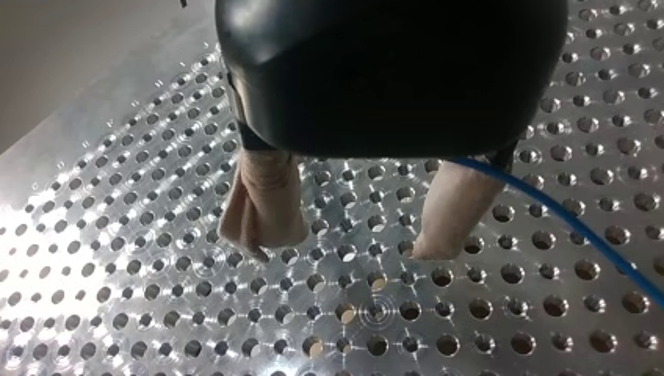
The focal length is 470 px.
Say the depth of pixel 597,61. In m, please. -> 0.235 meters
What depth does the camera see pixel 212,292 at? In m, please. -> 0.229 meters
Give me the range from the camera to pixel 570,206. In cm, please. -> 20.4 centimeters
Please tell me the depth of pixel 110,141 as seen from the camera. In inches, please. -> 11.8 inches
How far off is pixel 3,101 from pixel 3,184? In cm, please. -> 9.7 centimeters
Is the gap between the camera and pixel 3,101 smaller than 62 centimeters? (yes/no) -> yes
